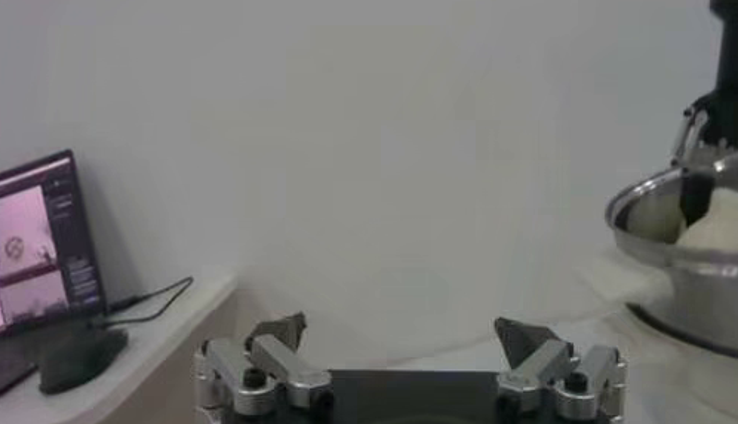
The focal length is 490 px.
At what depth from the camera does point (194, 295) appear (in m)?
0.694

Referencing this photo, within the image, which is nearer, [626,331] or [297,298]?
[626,331]

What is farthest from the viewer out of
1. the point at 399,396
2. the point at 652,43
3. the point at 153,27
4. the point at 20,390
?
the point at 153,27

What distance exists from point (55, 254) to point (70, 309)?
0.084 m

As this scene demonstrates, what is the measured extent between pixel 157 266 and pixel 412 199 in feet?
1.339

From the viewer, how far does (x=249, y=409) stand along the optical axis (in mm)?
147

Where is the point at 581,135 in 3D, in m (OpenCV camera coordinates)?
(0.286, -0.103, 0.644)

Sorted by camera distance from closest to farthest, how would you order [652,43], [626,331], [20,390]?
[626,331] → [20,390] → [652,43]

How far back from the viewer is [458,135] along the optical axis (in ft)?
2.184

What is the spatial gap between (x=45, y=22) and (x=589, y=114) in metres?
0.779

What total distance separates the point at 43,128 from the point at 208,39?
0.296m

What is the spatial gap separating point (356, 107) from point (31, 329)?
0.590m

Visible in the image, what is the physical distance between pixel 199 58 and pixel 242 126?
0.366ft

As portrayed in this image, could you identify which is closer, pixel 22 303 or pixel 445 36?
pixel 445 36

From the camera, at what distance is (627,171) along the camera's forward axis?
647mm

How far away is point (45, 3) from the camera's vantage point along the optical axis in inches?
27.69

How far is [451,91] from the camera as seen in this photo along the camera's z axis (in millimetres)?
655

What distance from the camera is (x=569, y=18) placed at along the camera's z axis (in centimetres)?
61.7

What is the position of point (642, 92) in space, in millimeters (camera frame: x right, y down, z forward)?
(359, -156, 623)

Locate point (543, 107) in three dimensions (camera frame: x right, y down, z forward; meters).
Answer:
(0.234, -0.140, 0.644)

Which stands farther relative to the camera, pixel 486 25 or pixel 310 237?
pixel 310 237

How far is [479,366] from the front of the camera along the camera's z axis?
66.1 cm

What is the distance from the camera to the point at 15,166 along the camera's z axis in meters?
0.763
